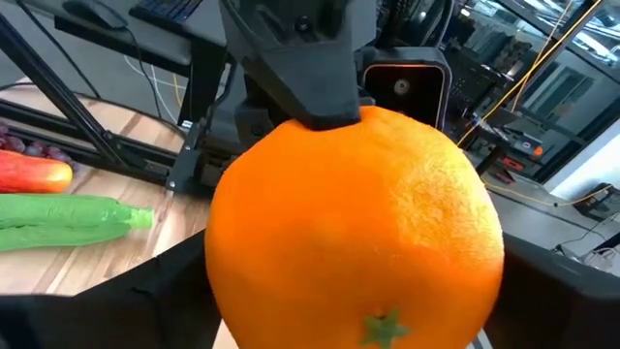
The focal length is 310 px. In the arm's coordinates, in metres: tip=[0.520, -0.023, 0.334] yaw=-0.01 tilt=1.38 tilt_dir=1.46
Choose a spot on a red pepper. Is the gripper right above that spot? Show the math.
Red pepper: at (35, 174)
Going straight down, the gripper lands: below the picture
Error right in the picture ≈ -0.263 m
Error up in the picture ≈ 0.238 m
Picture right, in the arm's axes = (cos(yaw), sin(yaw)) = (cos(-0.01), sin(-0.01)) = (1.000, -0.010)
Picture up, in the arm's axes = (-sin(yaw), cos(yaw)) = (0.010, 1.000)
Move = error right × picture right + error up × picture up = -0.263 × (1.000, -0.010) + 0.238 × (0.010, 1.000) = (-0.261, 0.241) m
New position = tip + move = (0.520, -0.023) + (-0.261, 0.241) = (0.259, 0.218) m
Distance to move = √((-0.261)² + 0.241²) = 0.355 m
Lined up (within 0.02 m)? 0.355 ≥ 0.02, so no
